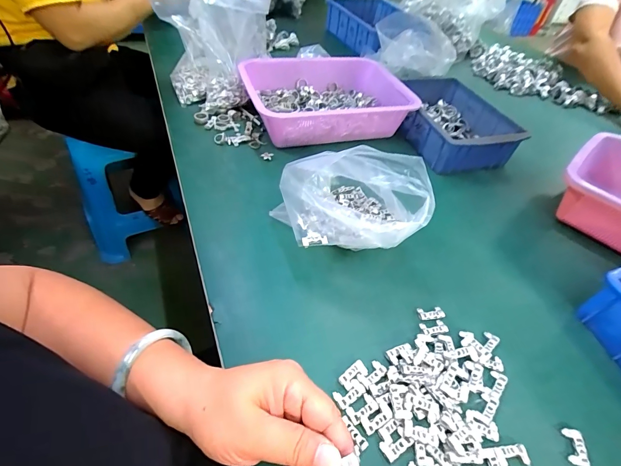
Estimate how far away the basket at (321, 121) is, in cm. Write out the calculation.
Opposite edges: (256, 110), (420, 99)
Actual size ≈ 32.2 cm
Size in the image = √((420 - 256)² + (110 - 99)²) = 164 px
Focal length ≈ 330 px
Depth = focal length · actual size / size in the image = 330 · 32.2 / 164 = 64.8 cm
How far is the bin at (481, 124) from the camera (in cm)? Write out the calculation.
Opposite edges: (404, 82), (508, 159)
Actual size ≈ 25.7 cm
Size in the image = √((508 - 404)² + (159 - 82)²) = 129 px
Depth = focal length · actual size / size in the image = 330 · 25.7 / 129 = 65.7 cm
